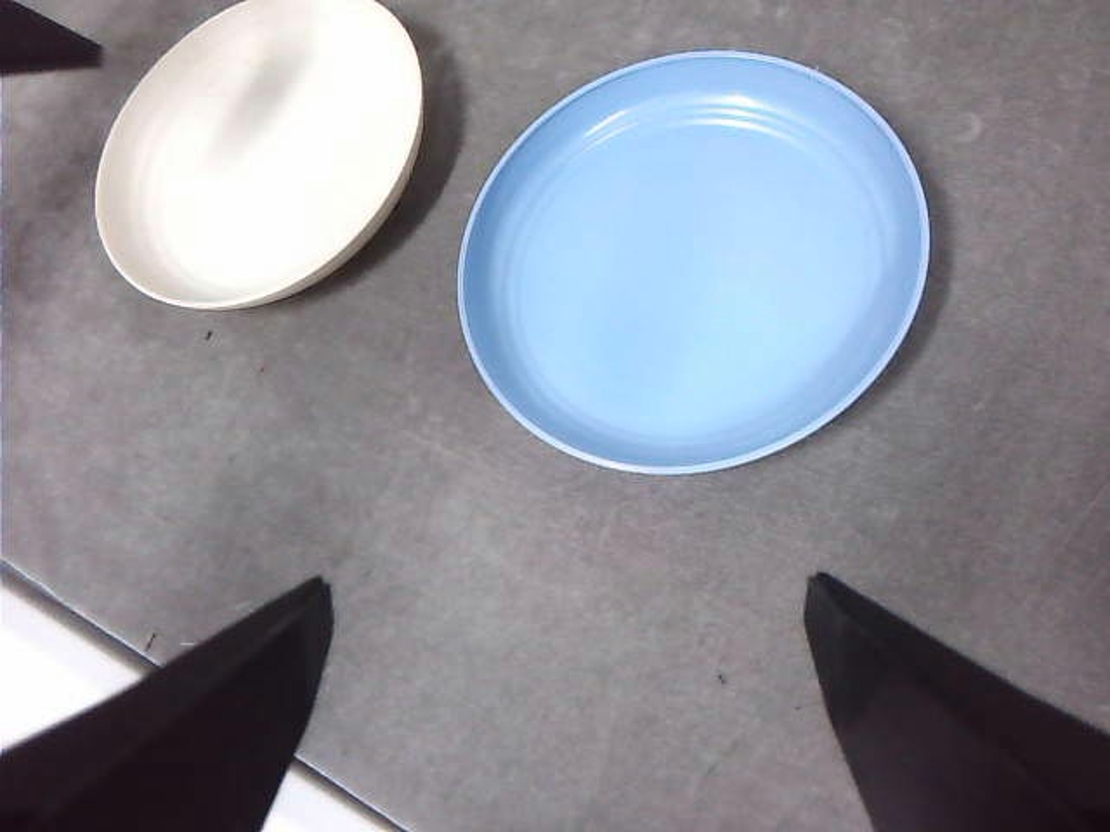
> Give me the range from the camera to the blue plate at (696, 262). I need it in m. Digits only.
0.358
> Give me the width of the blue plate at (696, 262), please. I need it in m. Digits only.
0.200
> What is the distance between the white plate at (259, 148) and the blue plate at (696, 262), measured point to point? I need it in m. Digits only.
0.264
